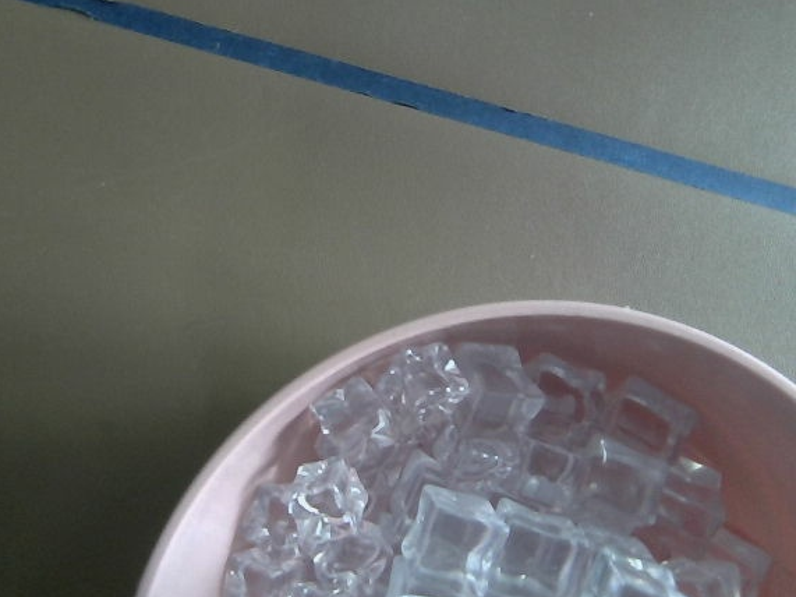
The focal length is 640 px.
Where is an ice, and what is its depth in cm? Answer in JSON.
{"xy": [643, 417], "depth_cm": 20.0}
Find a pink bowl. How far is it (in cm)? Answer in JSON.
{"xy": [745, 401], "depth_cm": 16.9}
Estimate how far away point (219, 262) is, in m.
0.249
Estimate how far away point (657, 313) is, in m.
0.248
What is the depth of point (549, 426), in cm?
19.9
